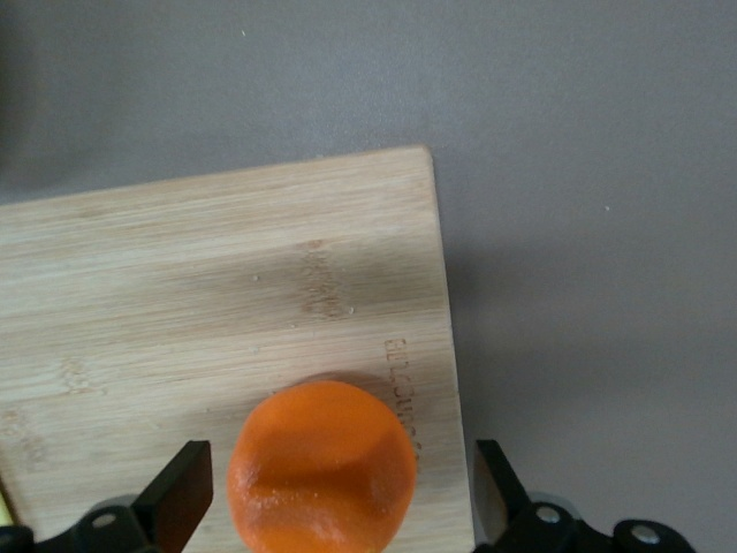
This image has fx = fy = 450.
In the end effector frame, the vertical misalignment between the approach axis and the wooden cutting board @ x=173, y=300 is 5.0 cm up.
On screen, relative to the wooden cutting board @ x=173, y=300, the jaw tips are lower.
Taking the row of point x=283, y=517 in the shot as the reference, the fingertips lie above it.
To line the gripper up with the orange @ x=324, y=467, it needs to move 0.6 cm to the left.
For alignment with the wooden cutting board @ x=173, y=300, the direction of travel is left.
